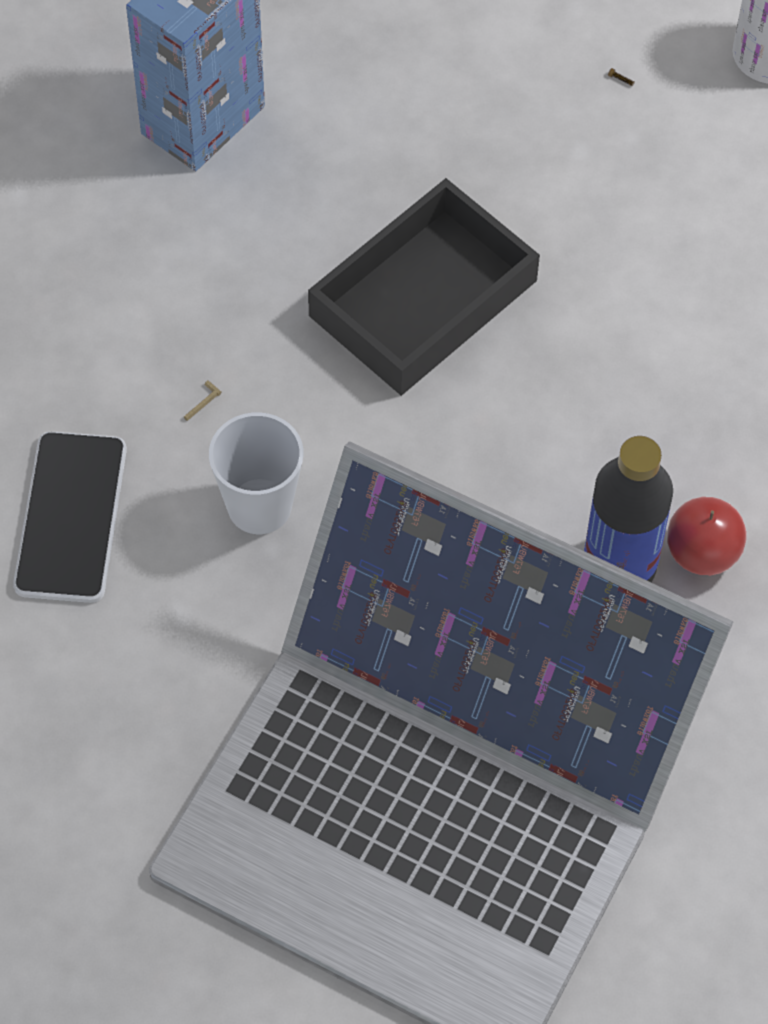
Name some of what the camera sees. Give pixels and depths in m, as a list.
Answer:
- phone (70, 517): 2.025 m
- bottle (631, 509): 1.897 m

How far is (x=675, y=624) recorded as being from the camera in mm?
1825

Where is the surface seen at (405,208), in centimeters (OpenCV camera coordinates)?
(1.8, -25.1, 217.7)

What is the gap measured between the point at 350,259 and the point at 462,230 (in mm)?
112

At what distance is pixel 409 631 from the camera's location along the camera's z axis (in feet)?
6.284

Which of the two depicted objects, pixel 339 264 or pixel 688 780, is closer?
pixel 688 780

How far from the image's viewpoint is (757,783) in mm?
1934

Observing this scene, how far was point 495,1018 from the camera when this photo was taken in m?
1.834

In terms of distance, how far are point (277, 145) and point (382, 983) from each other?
73.9 cm

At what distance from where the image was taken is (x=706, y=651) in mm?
1824

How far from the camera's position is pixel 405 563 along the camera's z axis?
189.4 centimetres

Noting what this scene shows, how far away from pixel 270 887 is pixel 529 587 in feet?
0.930

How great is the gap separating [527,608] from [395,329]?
1.122 feet

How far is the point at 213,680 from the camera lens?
197.0cm

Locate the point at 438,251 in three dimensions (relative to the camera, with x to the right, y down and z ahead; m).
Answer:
(0.045, -0.213, 2.153)

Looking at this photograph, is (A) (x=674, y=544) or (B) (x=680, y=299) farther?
(B) (x=680, y=299)

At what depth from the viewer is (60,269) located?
7.037 feet
